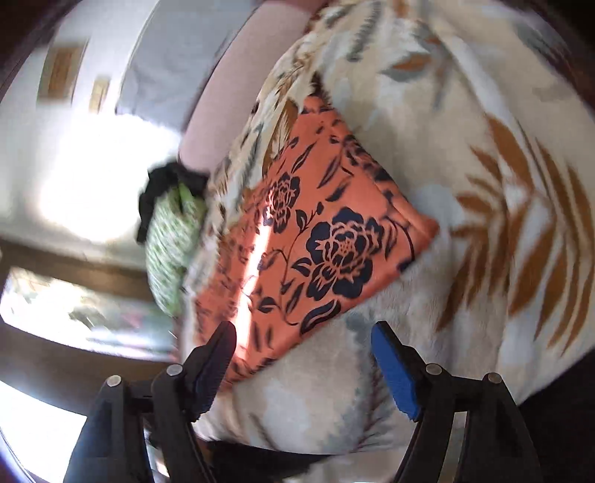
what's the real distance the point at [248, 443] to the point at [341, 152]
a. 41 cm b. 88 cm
a

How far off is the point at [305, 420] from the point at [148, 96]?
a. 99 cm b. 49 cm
a

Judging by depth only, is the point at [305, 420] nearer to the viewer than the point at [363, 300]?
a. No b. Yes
a

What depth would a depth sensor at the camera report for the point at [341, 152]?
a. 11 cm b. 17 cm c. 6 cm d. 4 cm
b

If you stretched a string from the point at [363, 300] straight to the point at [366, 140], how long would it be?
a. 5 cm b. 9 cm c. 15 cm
c

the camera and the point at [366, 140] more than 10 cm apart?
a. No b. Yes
b

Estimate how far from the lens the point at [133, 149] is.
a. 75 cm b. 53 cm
a

